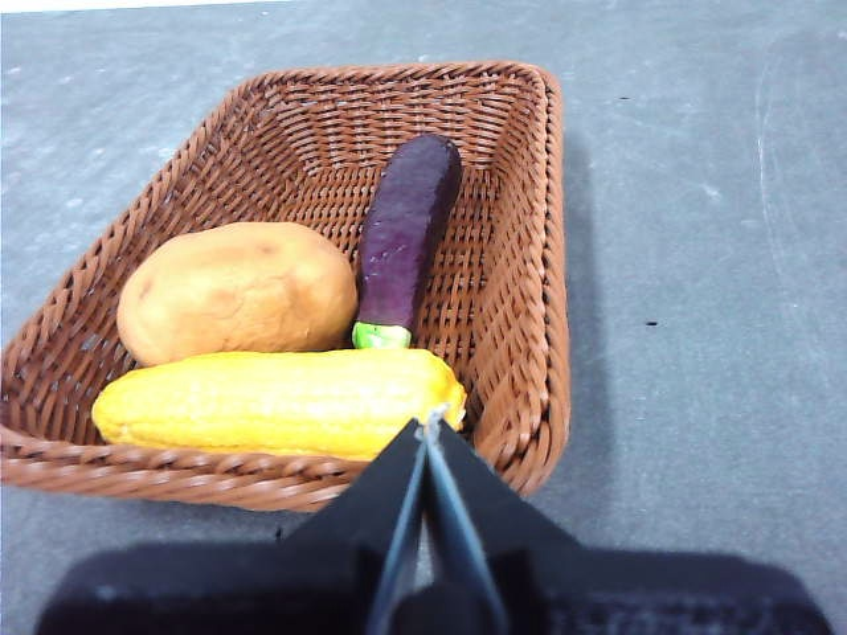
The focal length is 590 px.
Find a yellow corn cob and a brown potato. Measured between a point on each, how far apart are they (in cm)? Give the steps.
Yellow corn cob: pixel (334, 402), depth ≈ 19.9 cm
Brown potato: pixel (266, 287), depth ≈ 22.4 cm
Gap in the image plane ≈ 4.9 cm
Depth gap = 22.4 - 19.9 = 2.5 cm
Straight-line distance = sqrt(gap in the image plane^2 + depth gap^2) = sqrt(4.9^2 + 2.5^2) = 5.5 cm
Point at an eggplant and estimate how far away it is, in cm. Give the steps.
Pixel: (416, 195)
Opposite edges: (363, 230), (434, 253)
Size in pixels = sqrt((434 - 363)^2 + (253 - 230)^2) = 75 px
Actual size ≈ 3.5 cm
Depth = focal length * actual size / size in pixels = 590 * 3.5 / 75 = 27.5 cm
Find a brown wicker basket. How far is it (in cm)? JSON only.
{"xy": [295, 146], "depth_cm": 38.3}
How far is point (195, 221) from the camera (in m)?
0.300
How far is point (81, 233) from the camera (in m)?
0.377
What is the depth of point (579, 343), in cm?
27.6
